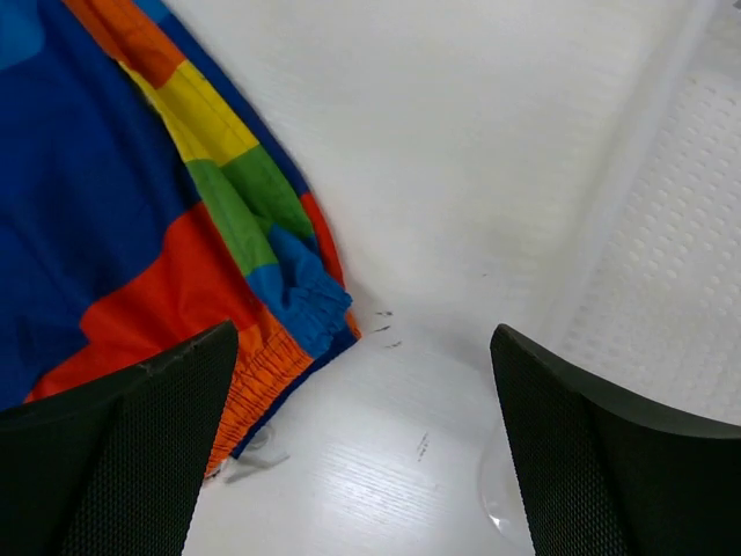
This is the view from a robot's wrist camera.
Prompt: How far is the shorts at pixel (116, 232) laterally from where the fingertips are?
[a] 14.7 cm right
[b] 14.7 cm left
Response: [b] 14.7 cm left

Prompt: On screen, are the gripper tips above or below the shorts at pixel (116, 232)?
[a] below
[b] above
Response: [a] below

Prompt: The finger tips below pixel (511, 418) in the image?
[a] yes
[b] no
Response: [b] no

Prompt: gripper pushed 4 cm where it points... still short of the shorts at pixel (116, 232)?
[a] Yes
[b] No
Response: [a] Yes

